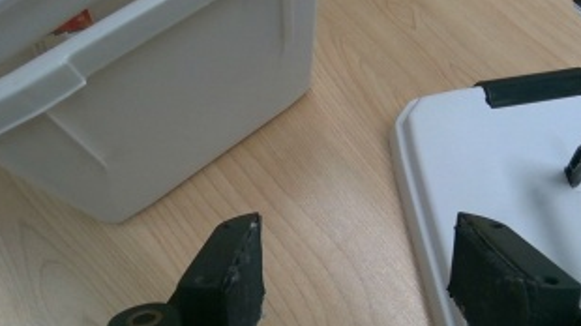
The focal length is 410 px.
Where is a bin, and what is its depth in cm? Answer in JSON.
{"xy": [104, 118], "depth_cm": 15.7}
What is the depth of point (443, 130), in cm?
23.5
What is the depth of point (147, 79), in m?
0.156
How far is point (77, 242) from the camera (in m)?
0.235
